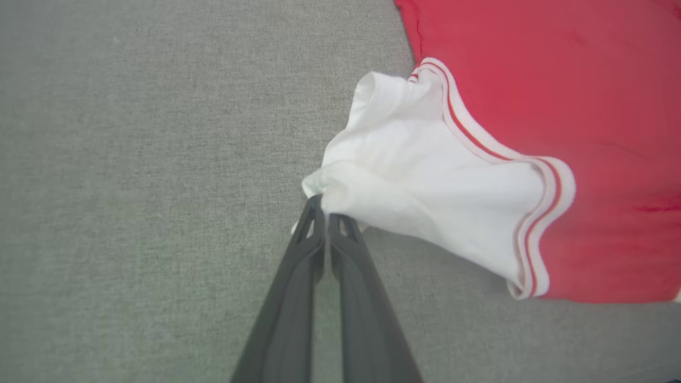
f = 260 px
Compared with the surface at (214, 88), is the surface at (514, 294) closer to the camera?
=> Yes.
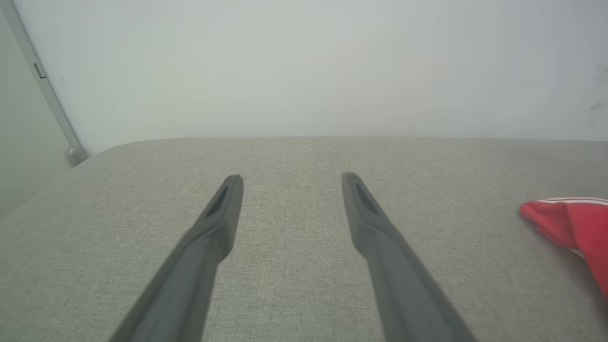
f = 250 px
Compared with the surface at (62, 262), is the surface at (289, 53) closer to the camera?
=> No.
